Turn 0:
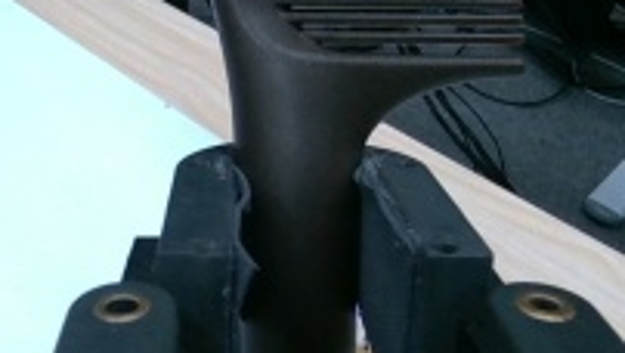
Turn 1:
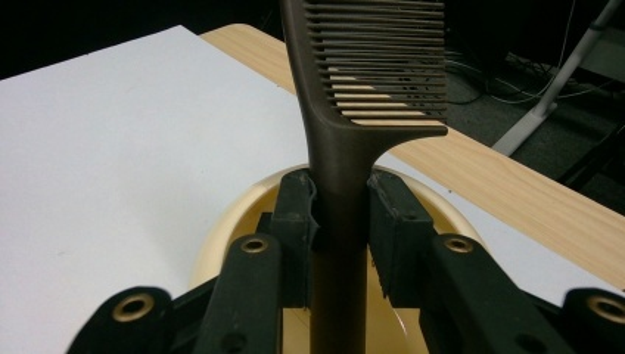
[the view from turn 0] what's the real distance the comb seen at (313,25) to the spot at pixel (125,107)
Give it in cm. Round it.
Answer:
Roughly 28 cm.
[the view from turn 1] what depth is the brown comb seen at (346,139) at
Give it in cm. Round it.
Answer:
Roughly 9 cm.
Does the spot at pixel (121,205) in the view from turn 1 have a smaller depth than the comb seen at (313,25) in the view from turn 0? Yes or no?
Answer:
No.
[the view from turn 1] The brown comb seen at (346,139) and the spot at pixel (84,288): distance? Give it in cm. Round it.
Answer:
Roughly 19 cm.
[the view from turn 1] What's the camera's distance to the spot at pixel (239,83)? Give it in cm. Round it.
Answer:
Roughly 34 cm.
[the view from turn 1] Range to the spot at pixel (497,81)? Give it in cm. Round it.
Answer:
Roughly 156 cm.
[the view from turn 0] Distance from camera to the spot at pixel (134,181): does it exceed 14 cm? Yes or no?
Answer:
Yes.
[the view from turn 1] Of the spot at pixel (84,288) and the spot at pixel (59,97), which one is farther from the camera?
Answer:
The spot at pixel (59,97).
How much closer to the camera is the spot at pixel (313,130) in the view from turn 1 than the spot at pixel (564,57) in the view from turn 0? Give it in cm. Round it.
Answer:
163 cm.
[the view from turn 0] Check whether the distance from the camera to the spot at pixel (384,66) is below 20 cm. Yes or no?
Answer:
Yes.
